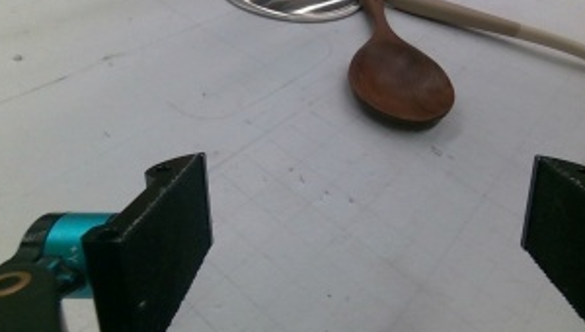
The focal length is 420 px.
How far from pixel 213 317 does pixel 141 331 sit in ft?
0.39

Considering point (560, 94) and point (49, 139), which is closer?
point (49, 139)

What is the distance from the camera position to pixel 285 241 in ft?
0.70

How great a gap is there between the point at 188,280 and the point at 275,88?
0.718 ft

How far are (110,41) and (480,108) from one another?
27.5cm

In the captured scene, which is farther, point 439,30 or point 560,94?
point 439,30

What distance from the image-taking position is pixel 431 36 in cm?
36.8

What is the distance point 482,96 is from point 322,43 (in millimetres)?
132

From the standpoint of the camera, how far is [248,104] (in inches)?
11.06

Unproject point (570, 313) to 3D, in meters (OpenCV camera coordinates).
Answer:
(0.135, 0.072, 0.196)

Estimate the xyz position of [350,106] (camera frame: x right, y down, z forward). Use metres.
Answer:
(0.040, -0.041, 0.289)

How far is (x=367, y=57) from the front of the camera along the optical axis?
0.987ft

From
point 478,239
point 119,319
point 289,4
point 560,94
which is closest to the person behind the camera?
point 119,319

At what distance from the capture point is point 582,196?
7.8cm

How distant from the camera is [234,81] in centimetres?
29.7

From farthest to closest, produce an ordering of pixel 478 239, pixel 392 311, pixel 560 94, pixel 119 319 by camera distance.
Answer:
pixel 560 94 → pixel 478 239 → pixel 392 311 → pixel 119 319

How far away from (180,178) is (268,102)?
0.20 meters

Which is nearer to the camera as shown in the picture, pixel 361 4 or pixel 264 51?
pixel 264 51

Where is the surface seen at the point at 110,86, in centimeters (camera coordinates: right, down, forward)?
(-11.7, -5.1, 28.2)

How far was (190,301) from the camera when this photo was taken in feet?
0.62

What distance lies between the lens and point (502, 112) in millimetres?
300

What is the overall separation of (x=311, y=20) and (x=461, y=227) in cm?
22.3

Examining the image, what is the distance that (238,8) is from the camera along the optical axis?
1.204 ft
